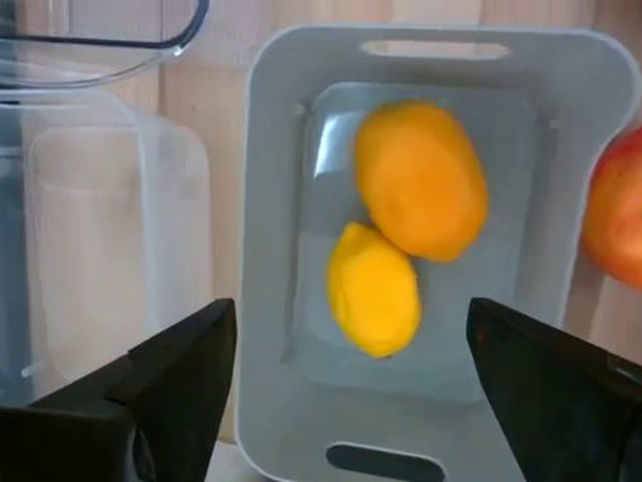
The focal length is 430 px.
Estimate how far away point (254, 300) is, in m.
0.20
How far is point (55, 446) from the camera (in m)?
0.04
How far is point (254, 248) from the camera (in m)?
0.19
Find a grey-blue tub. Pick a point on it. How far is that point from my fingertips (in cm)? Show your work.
Where the fingertips would meet: pixel (351, 321), depth ≈ 11.0 cm
Grey-blue tub: pixel (280, 201), depth ≈ 22.0 cm
Ahead = object depth − fingertip depth = 22.0 − 11.0 = 11.0 cm
Right of the fingertips ≈ -2.6 cm
Down from the fingertips ≈ -4.1 cm
Straight-line distance = √(ahead² + right² + down²) = √(11.0² + (-2.6)² + (-4.1)²) = 12.0 cm
